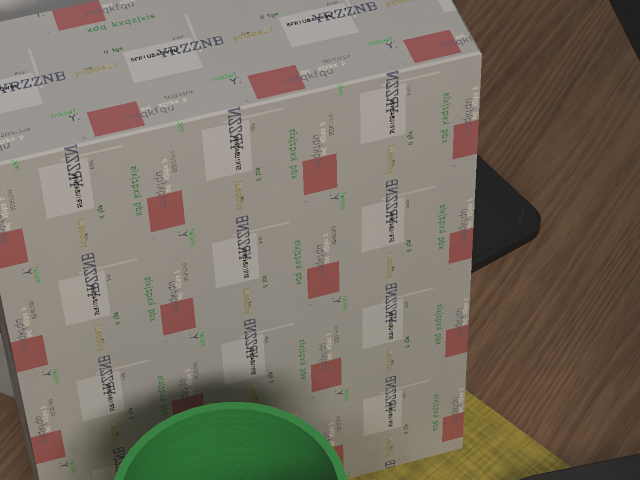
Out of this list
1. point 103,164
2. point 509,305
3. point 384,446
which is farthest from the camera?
point 509,305

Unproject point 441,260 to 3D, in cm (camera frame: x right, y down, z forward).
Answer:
(4.3, 0.7, 70.4)

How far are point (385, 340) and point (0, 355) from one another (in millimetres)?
166

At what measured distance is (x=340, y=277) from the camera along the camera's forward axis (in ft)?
2.277

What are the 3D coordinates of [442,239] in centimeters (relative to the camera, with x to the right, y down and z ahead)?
(4.3, 0.0, 69.6)

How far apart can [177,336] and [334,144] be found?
9.4cm

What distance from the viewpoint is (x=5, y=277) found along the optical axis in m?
0.644

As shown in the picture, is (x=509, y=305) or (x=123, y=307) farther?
(x=509, y=305)

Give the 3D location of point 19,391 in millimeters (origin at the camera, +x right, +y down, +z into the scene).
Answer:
(-105, 53, 701)

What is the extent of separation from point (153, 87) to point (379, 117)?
0.241 feet

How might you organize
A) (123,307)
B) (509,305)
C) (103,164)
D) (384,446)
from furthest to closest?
(509,305) > (384,446) > (123,307) > (103,164)

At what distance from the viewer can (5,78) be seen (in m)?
0.634

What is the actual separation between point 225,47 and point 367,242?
89 millimetres

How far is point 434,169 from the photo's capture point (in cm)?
67.0

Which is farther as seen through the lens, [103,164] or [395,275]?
[395,275]

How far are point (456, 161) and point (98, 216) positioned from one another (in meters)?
0.122

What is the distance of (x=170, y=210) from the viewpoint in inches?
25.39

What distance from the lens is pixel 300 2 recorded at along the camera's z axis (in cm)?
65.6

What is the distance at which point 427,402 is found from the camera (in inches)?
29.98

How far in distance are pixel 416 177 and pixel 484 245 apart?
0.625 feet

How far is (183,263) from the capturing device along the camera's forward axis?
665 mm

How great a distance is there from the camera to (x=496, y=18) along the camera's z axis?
96.7cm

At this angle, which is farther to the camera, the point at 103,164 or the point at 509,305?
the point at 509,305
